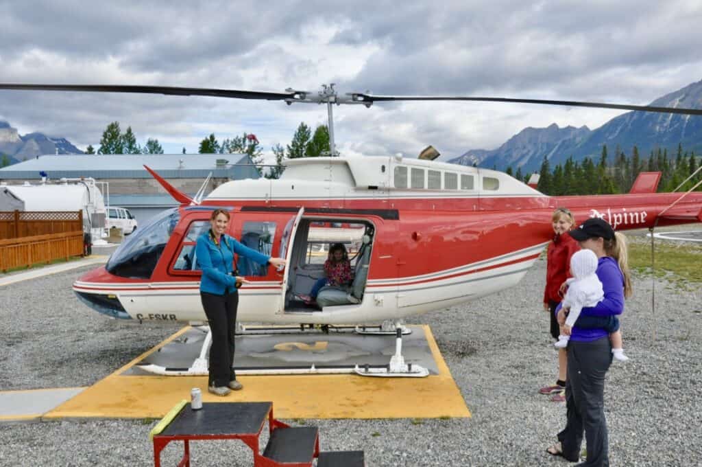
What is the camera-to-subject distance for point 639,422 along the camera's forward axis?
15.8 feet

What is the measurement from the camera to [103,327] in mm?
9281

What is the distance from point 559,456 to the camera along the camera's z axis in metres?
4.14

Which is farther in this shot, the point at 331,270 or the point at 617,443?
the point at 331,270

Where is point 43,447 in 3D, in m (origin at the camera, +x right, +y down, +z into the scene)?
(-2.64, 1.83, 4.46)

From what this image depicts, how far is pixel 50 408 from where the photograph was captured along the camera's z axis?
5262 millimetres

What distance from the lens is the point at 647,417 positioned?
492cm

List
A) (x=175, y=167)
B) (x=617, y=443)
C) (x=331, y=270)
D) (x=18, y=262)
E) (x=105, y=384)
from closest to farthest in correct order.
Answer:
(x=617, y=443), (x=105, y=384), (x=331, y=270), (x=18, y=262), (x=175, y=167)

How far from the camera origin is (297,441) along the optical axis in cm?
370

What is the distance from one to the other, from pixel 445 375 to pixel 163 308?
3579 mm

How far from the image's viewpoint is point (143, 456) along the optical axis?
4277 millimetres

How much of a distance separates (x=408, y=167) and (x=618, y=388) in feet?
12.2

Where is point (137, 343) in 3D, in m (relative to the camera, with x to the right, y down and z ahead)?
(-3.36, 1.73, 8.17)

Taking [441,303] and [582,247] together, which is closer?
[582,247]

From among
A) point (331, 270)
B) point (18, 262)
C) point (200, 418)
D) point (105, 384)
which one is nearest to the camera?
point (200, 418)

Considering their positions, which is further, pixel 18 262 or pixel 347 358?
pixel 18 262

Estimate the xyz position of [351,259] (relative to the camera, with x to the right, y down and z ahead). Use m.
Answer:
(0.01, 0.40, 7.85)

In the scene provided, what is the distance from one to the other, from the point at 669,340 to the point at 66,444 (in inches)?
313

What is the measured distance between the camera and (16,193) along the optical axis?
24609mm

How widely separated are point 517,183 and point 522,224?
1.17 m

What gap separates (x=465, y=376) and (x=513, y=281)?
1546 millimetres

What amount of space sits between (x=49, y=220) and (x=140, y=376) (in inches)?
730

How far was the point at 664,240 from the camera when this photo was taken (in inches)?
1059
